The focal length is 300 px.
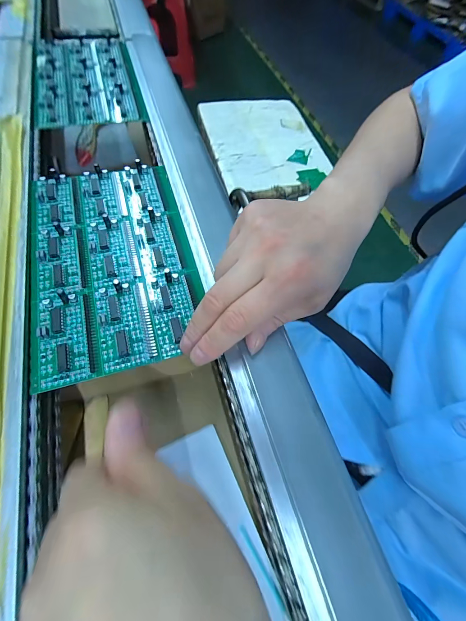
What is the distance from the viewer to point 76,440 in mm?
256

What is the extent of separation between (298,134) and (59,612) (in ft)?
3.137

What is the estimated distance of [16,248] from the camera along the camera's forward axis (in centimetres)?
22.9

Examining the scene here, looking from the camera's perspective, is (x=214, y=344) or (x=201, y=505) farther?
(x=214, y=344)

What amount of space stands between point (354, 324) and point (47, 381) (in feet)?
1.002

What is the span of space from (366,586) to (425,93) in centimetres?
34.9

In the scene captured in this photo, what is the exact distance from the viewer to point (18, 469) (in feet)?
0.539

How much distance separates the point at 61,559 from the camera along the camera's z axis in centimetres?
9.6

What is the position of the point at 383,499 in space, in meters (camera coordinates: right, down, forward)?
(0.127, 0.160, 0.250)

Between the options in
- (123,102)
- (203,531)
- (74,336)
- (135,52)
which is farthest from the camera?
(135,52)

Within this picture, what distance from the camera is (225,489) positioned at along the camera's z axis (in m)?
0.228

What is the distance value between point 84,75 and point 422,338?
49.1 cm

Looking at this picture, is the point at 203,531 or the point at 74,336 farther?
the point at 74,336

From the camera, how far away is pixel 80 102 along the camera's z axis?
35.0cm

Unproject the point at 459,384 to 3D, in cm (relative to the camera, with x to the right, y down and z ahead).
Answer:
(14.1, 4.6, 18.4)

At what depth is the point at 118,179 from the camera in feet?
0.947

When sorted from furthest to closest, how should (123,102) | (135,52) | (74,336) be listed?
(135,52), (123,102), (74,336)

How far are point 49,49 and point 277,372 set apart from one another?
0.529 m

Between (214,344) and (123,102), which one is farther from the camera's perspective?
(123,102)

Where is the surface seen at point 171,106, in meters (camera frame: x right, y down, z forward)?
(-0.071, -0.235, 0.340)

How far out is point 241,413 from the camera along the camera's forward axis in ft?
0.630

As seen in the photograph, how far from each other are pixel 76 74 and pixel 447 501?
57.3 centimetres

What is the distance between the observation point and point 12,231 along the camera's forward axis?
0.232 meters
